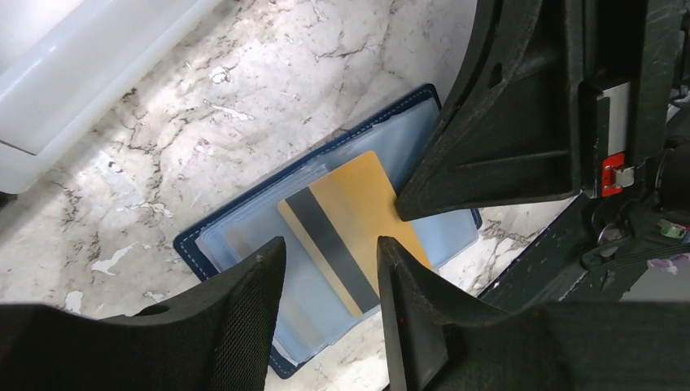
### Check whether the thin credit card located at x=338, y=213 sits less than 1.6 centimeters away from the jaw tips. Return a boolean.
false

